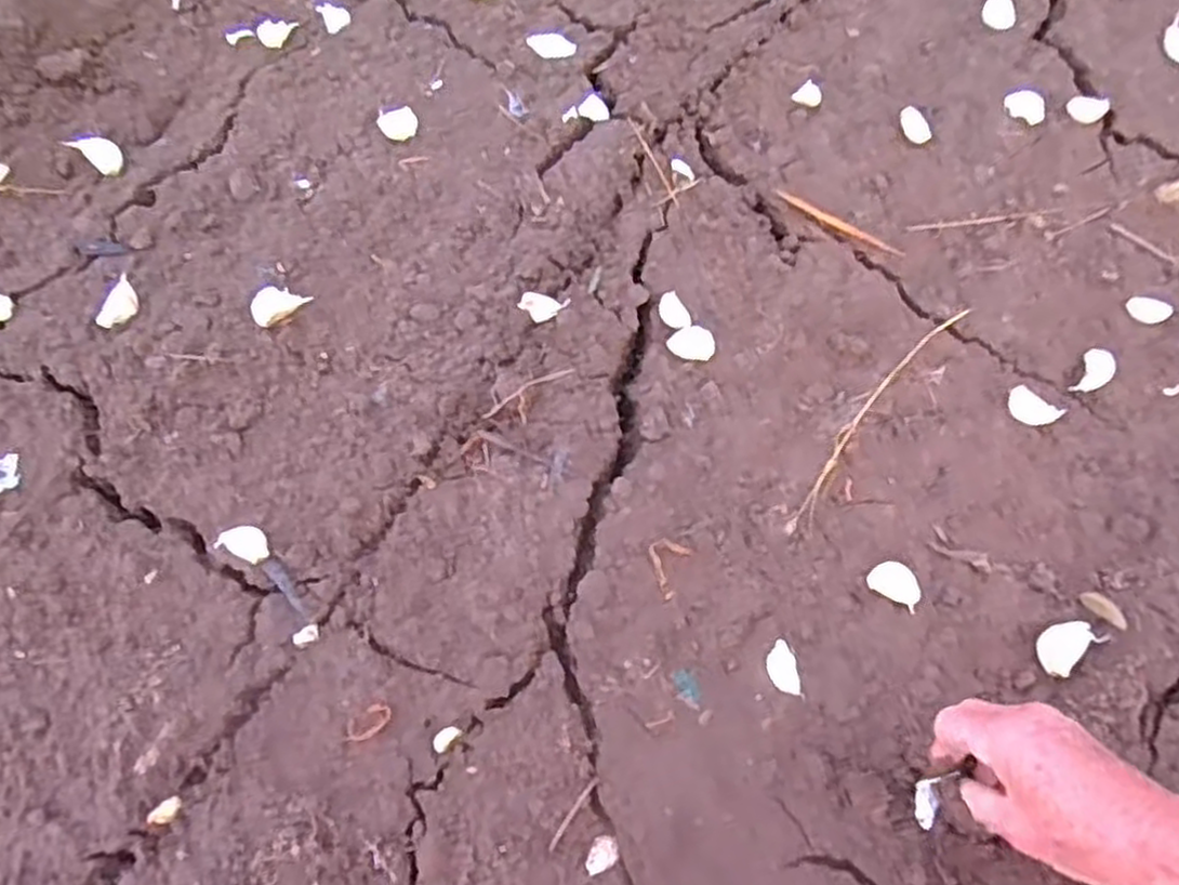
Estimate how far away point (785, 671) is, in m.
0.514
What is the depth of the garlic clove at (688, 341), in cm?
61.5
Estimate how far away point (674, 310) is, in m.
0.624
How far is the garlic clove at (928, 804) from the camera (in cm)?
46.5
